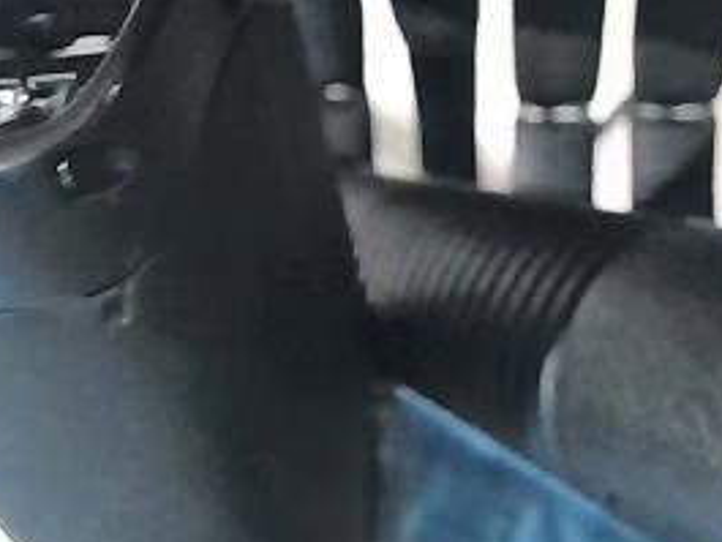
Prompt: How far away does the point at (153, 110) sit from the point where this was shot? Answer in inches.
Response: About 2.4 inches

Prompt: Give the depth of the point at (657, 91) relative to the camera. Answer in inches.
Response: About 5.0 inches

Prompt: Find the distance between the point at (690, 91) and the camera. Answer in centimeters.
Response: About 12.5 centimeters

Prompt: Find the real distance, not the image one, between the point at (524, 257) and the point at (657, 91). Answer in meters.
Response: About 0.051 meters

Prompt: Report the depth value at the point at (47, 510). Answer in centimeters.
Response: About 8.3 centimeters

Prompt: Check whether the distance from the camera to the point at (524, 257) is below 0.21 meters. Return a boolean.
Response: True

